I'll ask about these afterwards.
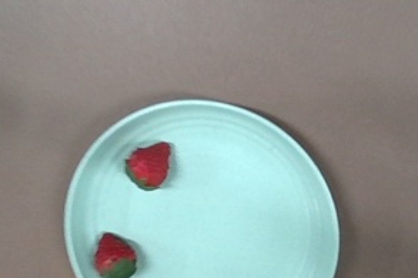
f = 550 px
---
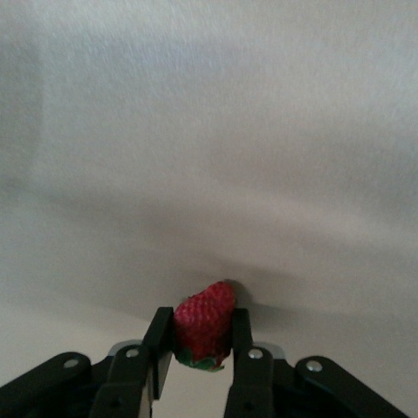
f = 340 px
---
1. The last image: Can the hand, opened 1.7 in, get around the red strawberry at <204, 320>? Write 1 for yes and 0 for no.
1
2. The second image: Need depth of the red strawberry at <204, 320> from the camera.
From the lens, the red strawberry at <204, 320> is about 5.5 in away.
